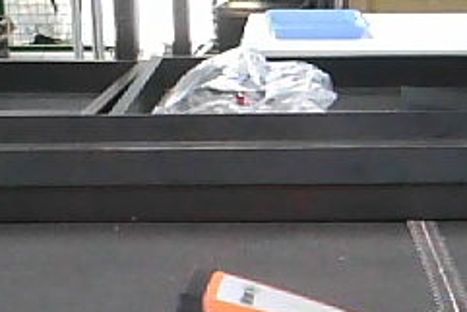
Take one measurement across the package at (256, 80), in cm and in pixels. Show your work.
True span ~ 27.3 cm
Edge pixels: (181, 80), (330, 80)
Apparent span = 330 - 181 = 149 px
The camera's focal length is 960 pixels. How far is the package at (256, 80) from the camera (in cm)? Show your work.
Depth = focal length * true span / apparent span = 960 * 27.3 / 149 = 175.9 cm
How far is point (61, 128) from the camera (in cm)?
120.0
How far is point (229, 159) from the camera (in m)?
0.95
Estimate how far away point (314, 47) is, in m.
2.12
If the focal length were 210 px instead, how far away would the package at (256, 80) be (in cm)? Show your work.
Depth = focal length * true span / apparent span = 210 * 27.3 / 149 = 38.5 cm
